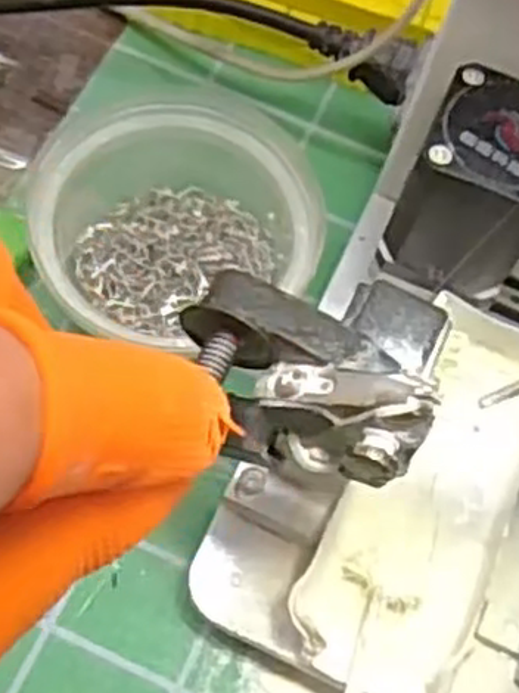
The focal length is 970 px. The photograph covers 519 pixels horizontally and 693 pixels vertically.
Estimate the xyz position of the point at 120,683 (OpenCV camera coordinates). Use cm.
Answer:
(-4.6, 11.1, 30.9)

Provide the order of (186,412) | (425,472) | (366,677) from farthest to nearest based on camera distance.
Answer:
1. (425,472)
2. (366,677)
3. (186,412)

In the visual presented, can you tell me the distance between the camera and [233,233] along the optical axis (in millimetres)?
361

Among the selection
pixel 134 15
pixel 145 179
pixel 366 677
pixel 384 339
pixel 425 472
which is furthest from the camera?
pixel 134 15

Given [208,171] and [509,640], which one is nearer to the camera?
[509,640]

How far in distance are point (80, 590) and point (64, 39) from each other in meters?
0.238

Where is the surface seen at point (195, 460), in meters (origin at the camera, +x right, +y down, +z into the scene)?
(-0.009, 0.016, 0.133)

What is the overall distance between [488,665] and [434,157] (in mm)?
159

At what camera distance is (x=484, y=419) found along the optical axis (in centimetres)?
33.9

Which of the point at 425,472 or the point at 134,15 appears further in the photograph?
the point at 134,15

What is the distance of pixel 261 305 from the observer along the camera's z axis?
0.729 ft

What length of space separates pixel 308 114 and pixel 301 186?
9.1 cm

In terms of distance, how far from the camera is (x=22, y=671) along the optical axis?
1.004 feet

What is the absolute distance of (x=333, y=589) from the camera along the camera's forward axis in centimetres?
30.6

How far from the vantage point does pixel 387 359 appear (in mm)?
229

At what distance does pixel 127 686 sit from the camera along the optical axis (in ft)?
1.015

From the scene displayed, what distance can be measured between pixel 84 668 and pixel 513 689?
138 mm

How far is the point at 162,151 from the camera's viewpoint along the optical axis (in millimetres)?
383

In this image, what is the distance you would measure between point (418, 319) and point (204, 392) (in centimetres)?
11.3

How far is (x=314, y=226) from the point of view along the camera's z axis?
336 millimetres

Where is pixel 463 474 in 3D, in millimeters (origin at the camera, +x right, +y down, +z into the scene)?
(70, 44, 332)

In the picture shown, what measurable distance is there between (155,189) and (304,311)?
0.165 meters

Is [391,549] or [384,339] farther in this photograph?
[391,549]
